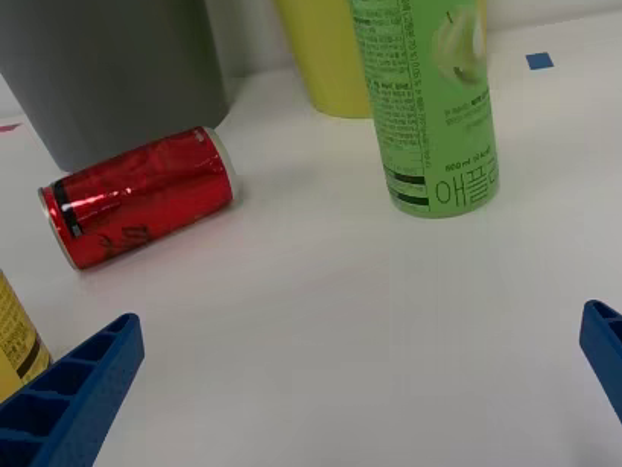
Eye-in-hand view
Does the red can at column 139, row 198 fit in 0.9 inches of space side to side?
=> No
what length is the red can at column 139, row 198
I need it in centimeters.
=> ~10 centimeters
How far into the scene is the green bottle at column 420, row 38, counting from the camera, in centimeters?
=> ~28 centimeters
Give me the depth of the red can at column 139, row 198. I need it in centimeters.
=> ~34 centimeters
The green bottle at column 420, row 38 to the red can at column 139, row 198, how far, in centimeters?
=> ~19 centimeters
